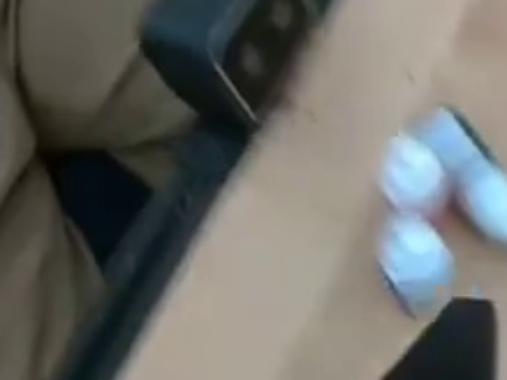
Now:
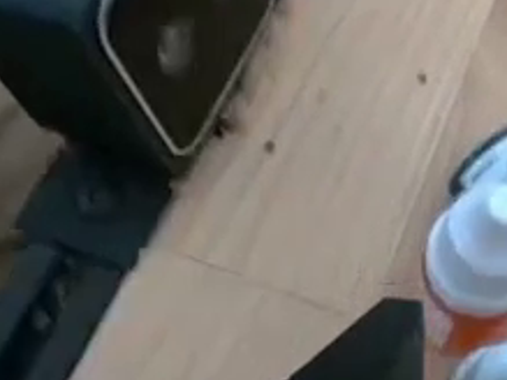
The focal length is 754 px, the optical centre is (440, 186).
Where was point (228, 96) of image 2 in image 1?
[282, 83]
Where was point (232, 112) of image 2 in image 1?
[286, 93]
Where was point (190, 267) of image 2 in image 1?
[260, 186]
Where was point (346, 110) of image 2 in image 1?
[357, 94]
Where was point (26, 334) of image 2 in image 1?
[171, 223]
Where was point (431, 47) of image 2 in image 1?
[415, 55]
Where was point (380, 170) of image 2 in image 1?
[375, 133]
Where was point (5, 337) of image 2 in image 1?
[158, 219]
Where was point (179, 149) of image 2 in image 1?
[256, 117]
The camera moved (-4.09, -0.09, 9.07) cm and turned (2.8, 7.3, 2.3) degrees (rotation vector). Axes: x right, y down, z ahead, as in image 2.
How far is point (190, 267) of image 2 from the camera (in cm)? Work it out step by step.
Same point in image 1: (260, 186)
Lens distortion: small
With the camera's turn undone = (260, 186) rotated by (-2.8, -7.3, -2.3) degrees = (155, 233)
Parallax in x = 155 - 190 = -35 px
Pixels from centre = 155 - 440 = -285 px
Depth = (focal length · move right - pixels from centre · move ahead) / parallax = (754 · (-4.09) - (-285) · 9.07) / (-35) = (-3083.86 - (-2584.95)) / (-35) = -498.91 / (-35) = 14.3 cm
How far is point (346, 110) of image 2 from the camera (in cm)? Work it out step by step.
Same point in image 1: (357, 94)
Lens distortion: small
With the camera's turn undone = (357, 94) rotated by (-2.8, -7.3, -2.3) degrees = (255, 135)
Parallax in x = 255 - 346 = -91 px
Pixels from centre = 255 - 440 = -185 px
Depth = (focal length · move right - pixels from centre · move ahead) / parallax = (754 · (-4.09) - (-185) · 9.07) / (-91) = (-3083.86 - (-1677.95)) / (-91) = -1405.91 / (-91) = 15.4 cm
